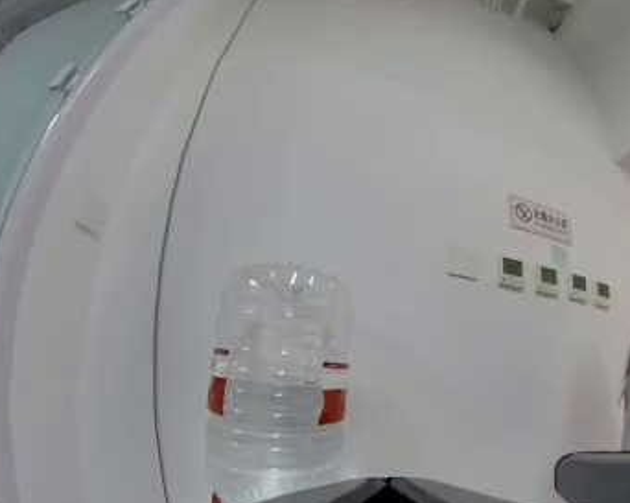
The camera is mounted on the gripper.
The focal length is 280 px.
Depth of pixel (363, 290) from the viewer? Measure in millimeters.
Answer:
680
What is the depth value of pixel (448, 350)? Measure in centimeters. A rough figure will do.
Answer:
61
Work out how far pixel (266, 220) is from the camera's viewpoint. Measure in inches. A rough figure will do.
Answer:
30
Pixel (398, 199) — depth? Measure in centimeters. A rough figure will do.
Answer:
77
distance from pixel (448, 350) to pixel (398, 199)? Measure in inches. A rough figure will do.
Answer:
17
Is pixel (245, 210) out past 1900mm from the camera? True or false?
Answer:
false
